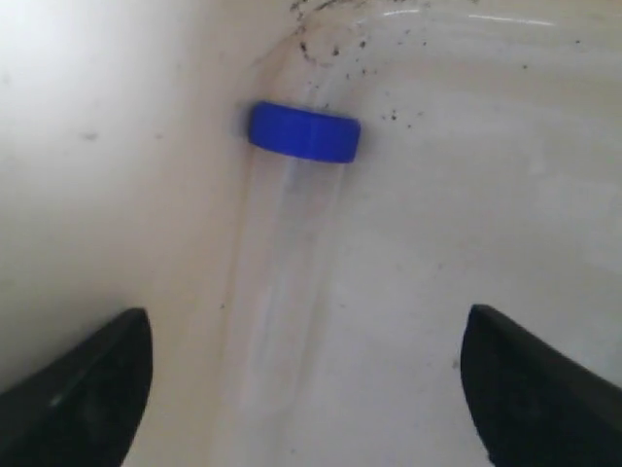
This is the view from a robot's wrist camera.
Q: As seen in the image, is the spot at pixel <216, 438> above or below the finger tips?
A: Below.
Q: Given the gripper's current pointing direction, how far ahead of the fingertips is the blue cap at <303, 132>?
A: 0.029 m.
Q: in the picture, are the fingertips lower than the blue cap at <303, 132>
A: Yes.
